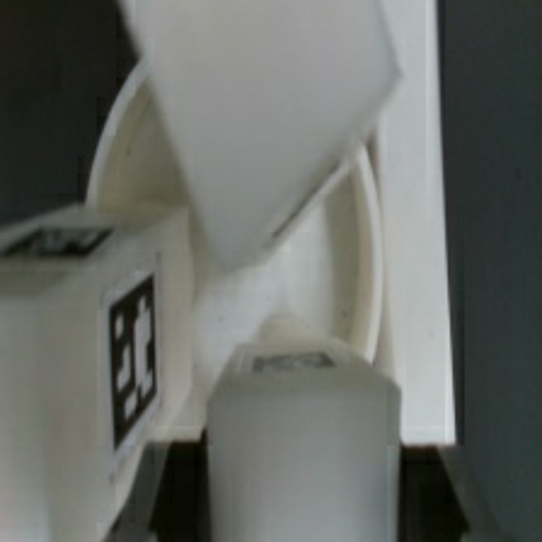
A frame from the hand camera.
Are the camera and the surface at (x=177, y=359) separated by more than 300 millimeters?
no
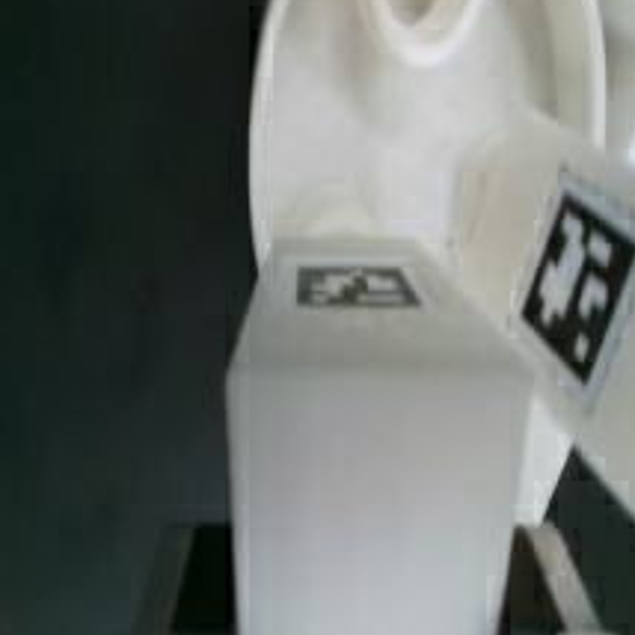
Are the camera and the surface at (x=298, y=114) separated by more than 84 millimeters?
yes
